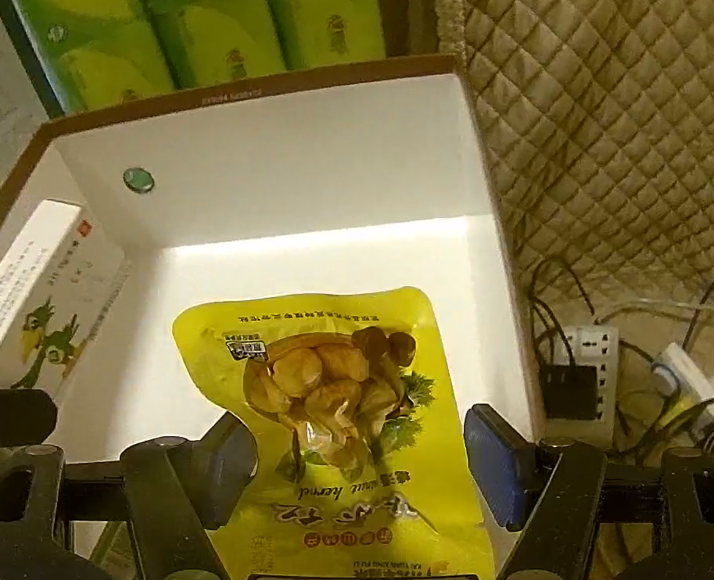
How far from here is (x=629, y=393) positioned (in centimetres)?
60.0

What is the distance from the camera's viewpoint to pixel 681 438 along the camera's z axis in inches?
21.41

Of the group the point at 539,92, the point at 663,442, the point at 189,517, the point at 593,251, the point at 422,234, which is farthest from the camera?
the point at 593,251

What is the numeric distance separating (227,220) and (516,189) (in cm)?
32.0

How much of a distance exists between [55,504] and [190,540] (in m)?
0.02

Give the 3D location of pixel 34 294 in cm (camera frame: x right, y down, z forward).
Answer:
(-10.6, 0.2, 17.2)

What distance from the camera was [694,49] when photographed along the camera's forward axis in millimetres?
463

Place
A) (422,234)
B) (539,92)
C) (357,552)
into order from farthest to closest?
1. (539,92)
2. (422,234)
3. (357,552)

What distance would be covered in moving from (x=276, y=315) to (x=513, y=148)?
438mm

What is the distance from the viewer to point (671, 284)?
664mm

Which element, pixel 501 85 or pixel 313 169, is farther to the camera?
pixel 501 85

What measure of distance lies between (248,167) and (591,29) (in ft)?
1.08

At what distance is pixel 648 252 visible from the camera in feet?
2.12

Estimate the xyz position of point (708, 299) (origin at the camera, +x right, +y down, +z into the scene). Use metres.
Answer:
(0.446, 0.015, 0.652)

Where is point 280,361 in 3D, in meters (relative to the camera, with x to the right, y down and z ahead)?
(-0.019, 0.018, 0.143)

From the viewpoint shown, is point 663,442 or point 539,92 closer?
point 539,92

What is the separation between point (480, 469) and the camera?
11.9cm

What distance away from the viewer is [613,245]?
639mm

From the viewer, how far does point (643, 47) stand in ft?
1.54

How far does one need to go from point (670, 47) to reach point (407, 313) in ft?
1.57

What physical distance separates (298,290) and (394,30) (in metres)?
0.27

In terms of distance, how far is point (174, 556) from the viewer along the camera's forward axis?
63 mm

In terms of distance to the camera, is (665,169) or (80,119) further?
(665,169)
